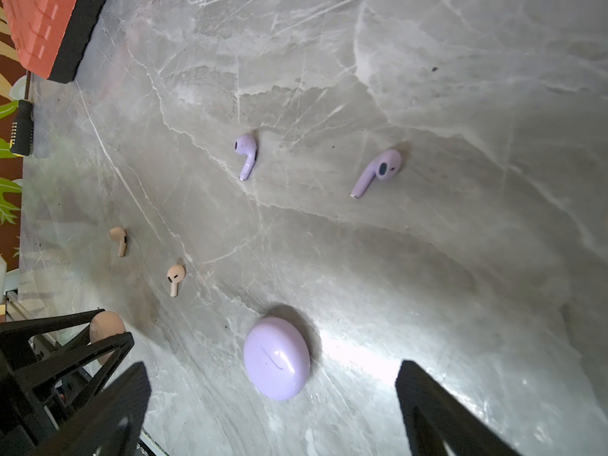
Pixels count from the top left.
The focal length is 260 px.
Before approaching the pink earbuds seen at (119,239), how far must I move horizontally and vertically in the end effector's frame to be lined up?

17.5 centimeters to the left, 5.5 centimeters down

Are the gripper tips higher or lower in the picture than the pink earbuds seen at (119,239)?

lower

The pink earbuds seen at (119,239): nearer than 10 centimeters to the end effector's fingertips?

nope

